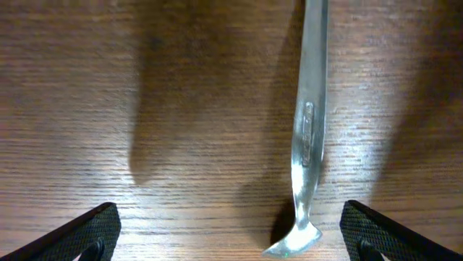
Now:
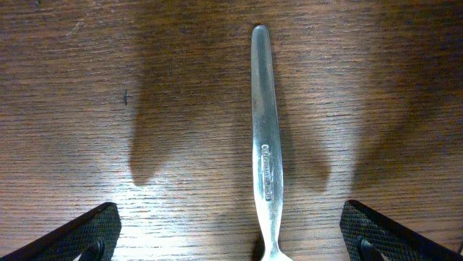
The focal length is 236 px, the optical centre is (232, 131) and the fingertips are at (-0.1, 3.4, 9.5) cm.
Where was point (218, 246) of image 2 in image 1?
[238, 219]
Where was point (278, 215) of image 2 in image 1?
[313, 184]
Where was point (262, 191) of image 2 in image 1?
[299, 155]
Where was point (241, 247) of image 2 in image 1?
[262, 221]
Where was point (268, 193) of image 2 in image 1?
[305, 159]
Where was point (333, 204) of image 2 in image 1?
[364, 176]
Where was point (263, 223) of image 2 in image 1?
[296, 191]
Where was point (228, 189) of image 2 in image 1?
[257, 157]
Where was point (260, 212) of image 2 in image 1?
[295, 180]
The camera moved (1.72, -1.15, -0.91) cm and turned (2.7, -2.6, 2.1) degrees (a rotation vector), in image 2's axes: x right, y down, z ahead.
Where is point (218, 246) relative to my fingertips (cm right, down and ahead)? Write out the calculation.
Same point in image 1: (238, 219)
Lens distortion: small
Corrected for the turn = (238, 219) rotated by (-2.7, 2.6, -2.1) degrees = (252, 232)
Parallax in x = 252 - 218 = 34 px
Pixels from centre = 252 - 232 = 20 px
Depth = (focal length * move right - pixels from centre * move ahead) / parallax = (236 * 1.72 - 20 * (-0.91)) / 34 = (405.92 - (-18.2)) / 34 = 424.12 / 34 = 12.5 cm
Right of the camera = (x - centre x) * depth / focal length = (218 - 232) * 12.5 / 236 = -0.7 cm
Down from the camera = (y - centre y) * depth / focal length = (246 - 131) * 12.5 / 236 = 6.1 cm
From the fingertips = (right, down, depth) - fingertips = (-0.7, 6.1, 12.5) - (-0.1, 3.4, 9.5) = (-0.6, 2.7, 3.0) cm
Would closing now pinch that exact spot? no
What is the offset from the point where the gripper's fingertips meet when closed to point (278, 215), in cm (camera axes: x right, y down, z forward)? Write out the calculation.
Same point in image 1: (313, 184)
Lens distortion: small
Corrected for the turn = (313, 184) rotated by (-2.7, 2.6, -2.1) degrees = (328, 194)
Parallax in x = 328 - 278 = 50 px
Pixels from centre = 328 - 232 = 96 px
Depth = (focal length * move right - pixels from centre * move ahead) / parallax = (236 * 1.72 - 96 * (-0.91)) / 50 = (405.92 - (-87.36)) / 50 = 493.28 / 50 = 9.9 cm
Right of the camera = (x - centre x) * depth / focal length = (278 - 232) * 9.9 / 236 = 1.9 cm
Down from the camera = (y - centre y) * depth / focal length = (215 - 131) * 9.9 / 236 = 3.5 cm
From the fingertips = (right, down, depth) - fingertips = (1.9, 3.5, 9.9) - (-0.1, 3.4, 9.5) = (2.0, 0.1, 0.4) cm
Would closing now pinch that exact spot? maybe
